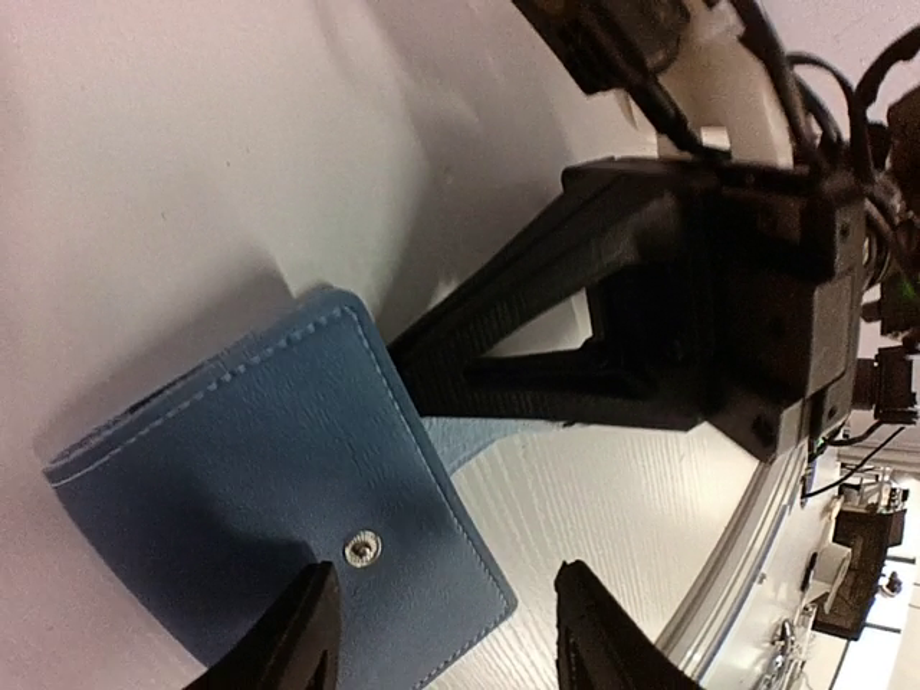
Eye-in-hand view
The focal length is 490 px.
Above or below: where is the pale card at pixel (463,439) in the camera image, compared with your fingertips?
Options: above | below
above
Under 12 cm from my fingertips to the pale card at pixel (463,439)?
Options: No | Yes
Yes
